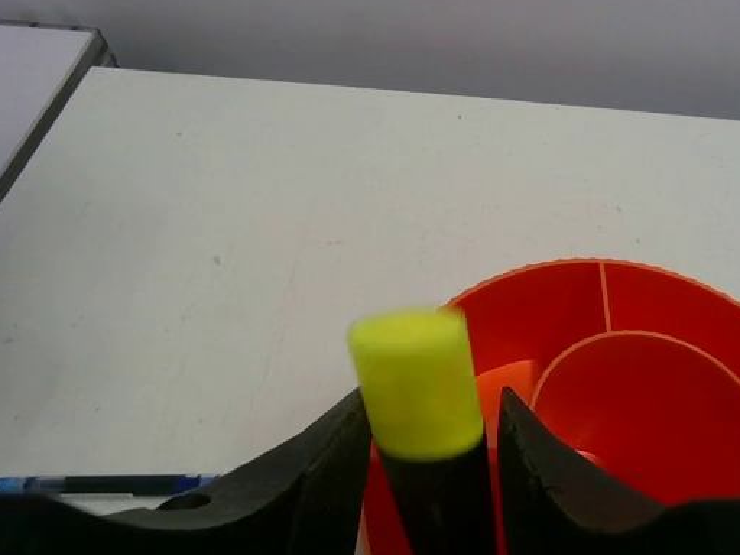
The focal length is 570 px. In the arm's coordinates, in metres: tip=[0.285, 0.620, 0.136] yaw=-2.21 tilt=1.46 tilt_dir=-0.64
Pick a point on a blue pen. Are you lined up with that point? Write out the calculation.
Blue pen: at (136, 484)
Where the gripper would land if it went straight down: (427, 517)
Offset right in the image ≈ -0.125 m
Offset up in the image ≈ 0.009 m
Image right, in the arm's axes = (cos(yaw), sin(yaw)) = (cos(-2.21), sin(-2.21)) = (-0.597, -0.803)
Image up, in the arm's axes = (-sin(yaw), cos(yaw)) = (0.803, -0.597)
Move = offset right × image right + offset up × image up = -0.125 × (-0.597, -0.803) + 0.009 × (0.803, -0.597) = (0.082, 0.095) m
Goal = tip + move = (0.285, 0.620) + (0.082, 0.095) = (0.367, 0.715) m
Length of the move = √(0.082² + 0.095²) = 0.125 m
Lined up (within 0.02 m)? 0.125 ≥ 0.02, so no
